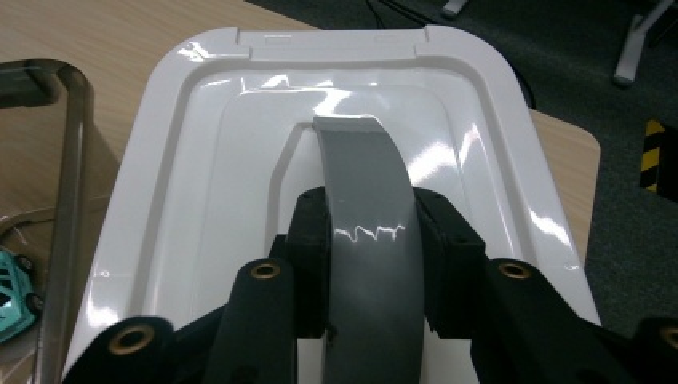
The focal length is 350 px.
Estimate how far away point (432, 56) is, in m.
0.163
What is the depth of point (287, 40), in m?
0.166
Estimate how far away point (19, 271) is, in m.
0.259
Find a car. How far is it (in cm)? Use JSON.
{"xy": [19, 300], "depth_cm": 24.4}
